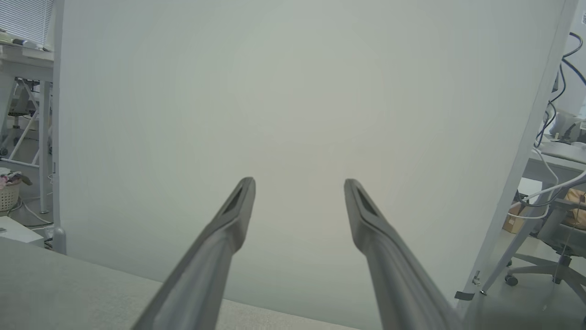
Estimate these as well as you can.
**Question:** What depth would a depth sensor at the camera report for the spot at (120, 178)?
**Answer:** Around 63cm.

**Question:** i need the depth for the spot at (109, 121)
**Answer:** Around 61cm.

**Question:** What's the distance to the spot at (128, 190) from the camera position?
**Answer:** Around 63cm.

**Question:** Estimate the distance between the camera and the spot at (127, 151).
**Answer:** Around 61cm.

